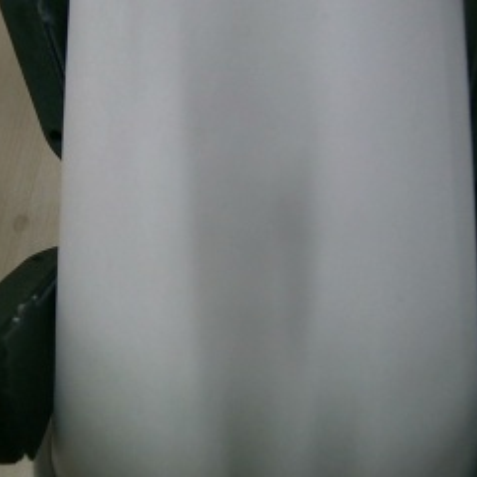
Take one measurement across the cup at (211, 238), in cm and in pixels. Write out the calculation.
True span ≈ 6.0 cm
Opposite edges: (60, 238), (476, 238)
Span in the image = 476 − 60 = 416 px
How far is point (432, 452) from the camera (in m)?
0.057
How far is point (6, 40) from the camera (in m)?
0.178
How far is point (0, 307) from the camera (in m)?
0.068
